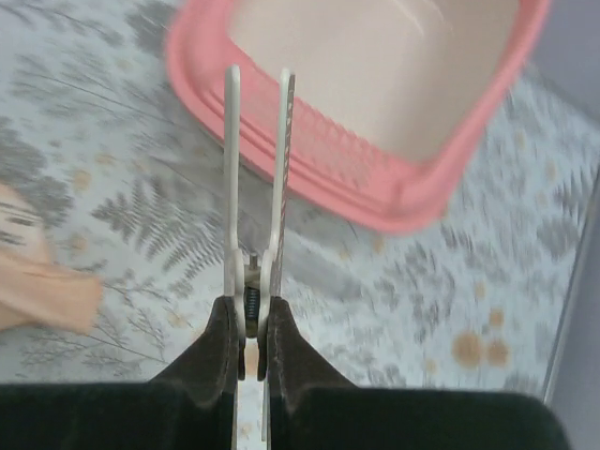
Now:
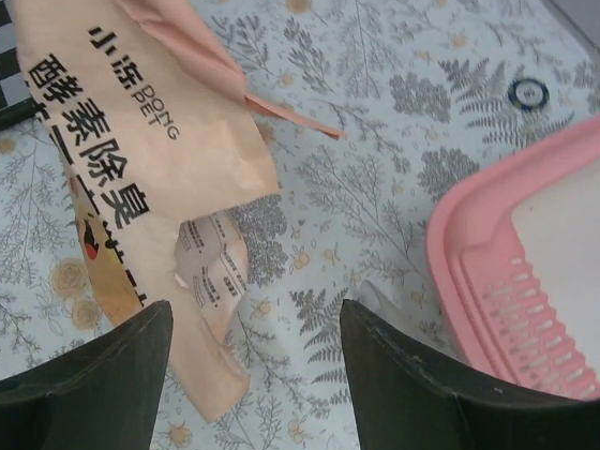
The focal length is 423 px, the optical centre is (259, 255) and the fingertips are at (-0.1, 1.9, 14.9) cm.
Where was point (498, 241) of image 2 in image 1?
[229, 61]
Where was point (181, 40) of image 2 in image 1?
out of view
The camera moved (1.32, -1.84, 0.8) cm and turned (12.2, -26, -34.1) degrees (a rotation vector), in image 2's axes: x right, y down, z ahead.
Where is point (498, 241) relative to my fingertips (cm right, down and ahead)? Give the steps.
Match in image 1: (229, 61)
Lens distortion: small, but the parallax is too slight for a reliable depth
Depth by eye ~ 29.8 cm
Right of the camera ~ 17.0 cm
Down from the camera ~ -1.0 cm
From the fingertips = (right, down, depth) - fingertips = (17.0, -1.0, 29.8) - (-0.1, 1.9, 14.9) = (17.1, -2.9, 14.9) cm
Between the fingers? no
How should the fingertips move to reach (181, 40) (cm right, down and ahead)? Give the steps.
Match in image 1: out of view, so can't triangulate
Depth by eye ~ 20.3 cm
Right of the camera = (x - centre x) * depth / focal length = (181 - 259) * 20.3 / 423 = -3.7 cm
Down from the camera = (y - centre y) * depth / focal length = (40 - 255) * 20.3 / 423 = -10.3 cm
From the fingertips = (right, down, depth) - fingertips = (-3.7, -10.3, 20.3) - (-0.1, 1.9, 14.9) = (-3.6, -12.2, 5.4) cm
Between the fingers? no
